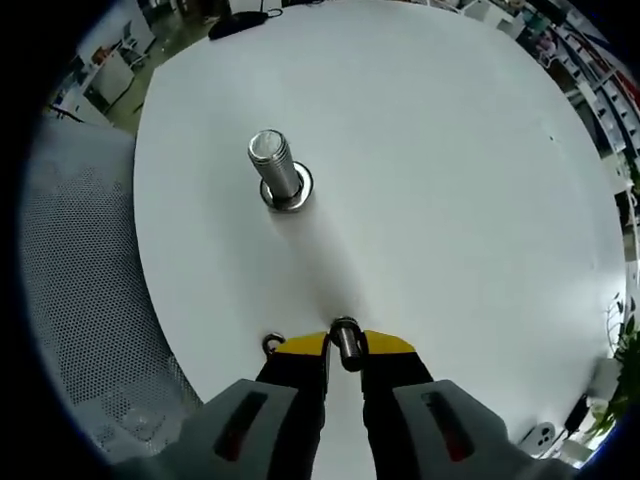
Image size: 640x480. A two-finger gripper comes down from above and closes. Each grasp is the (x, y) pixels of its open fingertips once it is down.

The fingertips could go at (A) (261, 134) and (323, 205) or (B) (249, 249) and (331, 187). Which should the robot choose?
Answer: A

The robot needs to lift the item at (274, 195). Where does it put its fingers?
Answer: [[247, 191], [313, 160]]

